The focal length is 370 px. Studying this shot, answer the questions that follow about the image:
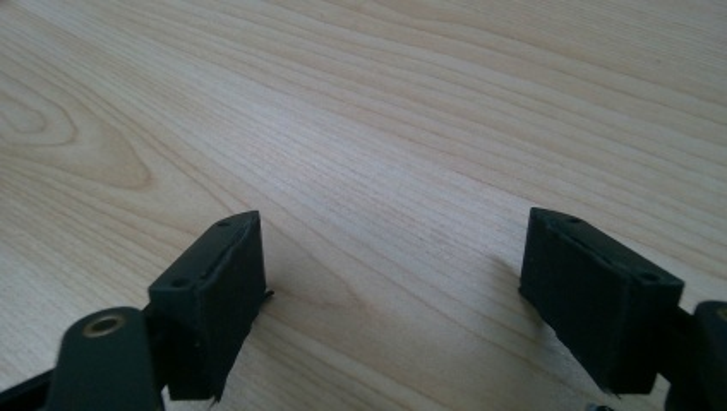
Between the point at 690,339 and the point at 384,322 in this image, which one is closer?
the point at 690,339

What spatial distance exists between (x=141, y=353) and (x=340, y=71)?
0.12m

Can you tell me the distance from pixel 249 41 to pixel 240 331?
12.8cm

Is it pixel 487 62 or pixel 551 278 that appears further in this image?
pixel 487 62

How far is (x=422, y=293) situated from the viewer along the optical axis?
0.10 metres

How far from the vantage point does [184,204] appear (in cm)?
11.8

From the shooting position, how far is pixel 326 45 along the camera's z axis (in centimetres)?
15.6

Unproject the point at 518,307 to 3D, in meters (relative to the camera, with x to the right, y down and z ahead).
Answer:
(0.043, 0.028, 0.102)

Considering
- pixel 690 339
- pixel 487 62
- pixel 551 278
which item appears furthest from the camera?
pixel 487 62

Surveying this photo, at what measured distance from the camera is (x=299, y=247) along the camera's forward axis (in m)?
0.11

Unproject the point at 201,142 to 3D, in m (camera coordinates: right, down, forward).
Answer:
(-0.056, -0.022, 0.130)

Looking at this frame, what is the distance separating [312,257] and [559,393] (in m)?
0.07

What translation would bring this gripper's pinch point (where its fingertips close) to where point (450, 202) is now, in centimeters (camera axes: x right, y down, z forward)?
(1.9, -0.7, 0.6)

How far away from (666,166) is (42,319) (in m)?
0.20

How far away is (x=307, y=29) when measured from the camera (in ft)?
0.53

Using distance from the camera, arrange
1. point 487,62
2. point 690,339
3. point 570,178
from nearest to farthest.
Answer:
point 690,339
point 570,178
point 487,62

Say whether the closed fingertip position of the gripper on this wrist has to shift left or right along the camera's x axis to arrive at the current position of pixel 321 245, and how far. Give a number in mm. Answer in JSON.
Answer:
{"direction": "left", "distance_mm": 21}

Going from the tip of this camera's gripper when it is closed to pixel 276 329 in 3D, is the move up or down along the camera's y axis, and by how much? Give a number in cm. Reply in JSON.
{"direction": "down", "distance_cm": 2.7}

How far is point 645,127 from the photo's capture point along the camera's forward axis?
13.6 cm

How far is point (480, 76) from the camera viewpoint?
14.8cm

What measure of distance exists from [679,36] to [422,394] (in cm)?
18.5

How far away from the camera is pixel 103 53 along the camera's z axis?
154 mm

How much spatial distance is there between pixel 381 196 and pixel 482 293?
0.137 ft

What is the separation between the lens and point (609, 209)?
0.12 meters

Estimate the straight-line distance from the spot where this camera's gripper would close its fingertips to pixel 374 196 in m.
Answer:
0.01

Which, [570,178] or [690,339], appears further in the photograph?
[570,178]

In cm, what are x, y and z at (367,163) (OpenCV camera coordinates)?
(0.2, -1.4, 12.6)
